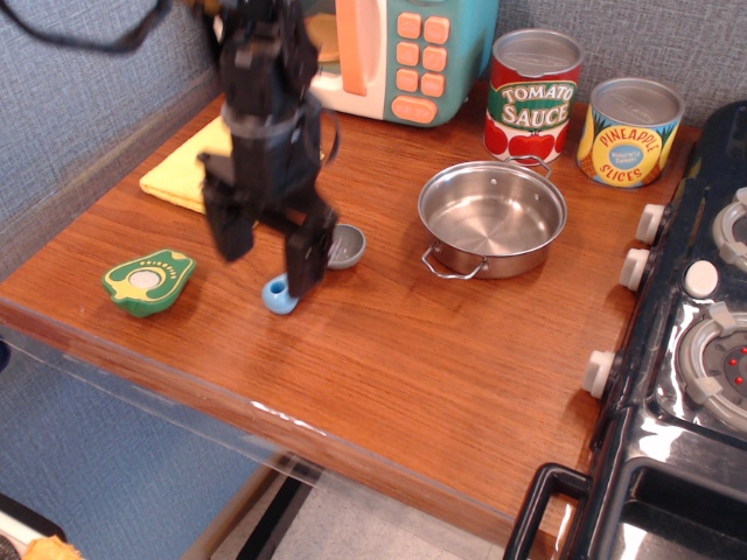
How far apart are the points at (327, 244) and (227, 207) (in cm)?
7.2
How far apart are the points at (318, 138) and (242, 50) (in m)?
0.072
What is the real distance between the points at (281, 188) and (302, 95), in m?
0.054
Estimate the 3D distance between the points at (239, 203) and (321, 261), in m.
0.059
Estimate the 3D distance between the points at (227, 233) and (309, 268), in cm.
6.7
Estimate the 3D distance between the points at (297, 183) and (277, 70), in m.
0.073
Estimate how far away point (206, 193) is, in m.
0.416
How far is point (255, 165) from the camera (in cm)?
37.8
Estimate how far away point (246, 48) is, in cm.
34.5
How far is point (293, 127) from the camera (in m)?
0.366
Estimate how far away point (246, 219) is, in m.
0.444
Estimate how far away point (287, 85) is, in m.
0.355
